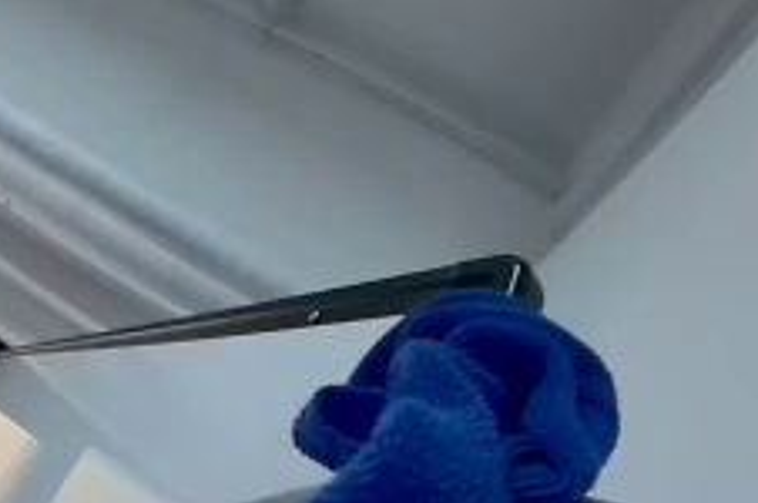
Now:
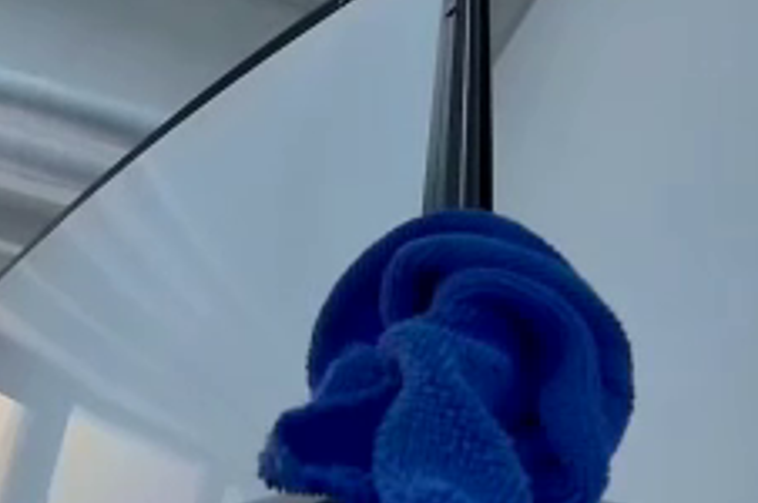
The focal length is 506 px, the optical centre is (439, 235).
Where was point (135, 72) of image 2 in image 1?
[221, 144]
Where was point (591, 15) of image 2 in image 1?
[704, 212]
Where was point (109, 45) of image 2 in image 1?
[201, 111]
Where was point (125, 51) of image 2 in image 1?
[216, 121]
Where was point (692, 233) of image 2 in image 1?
out of view
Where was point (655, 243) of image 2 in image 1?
out of view
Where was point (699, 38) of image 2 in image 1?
out of view
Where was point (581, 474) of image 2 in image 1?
on the gripper
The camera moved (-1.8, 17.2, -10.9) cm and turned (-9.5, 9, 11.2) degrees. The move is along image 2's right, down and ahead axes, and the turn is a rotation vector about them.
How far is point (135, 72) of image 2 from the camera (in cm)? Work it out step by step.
Same point in image 1: (221, 144)
Lens distortion: too large to triangulate
Estimated depth: about 156.0 cm
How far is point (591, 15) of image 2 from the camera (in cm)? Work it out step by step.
Same point in image 1: (704, 212)
Lens distortion: too large to triangulate
Estimated depth: about 82.1 cm
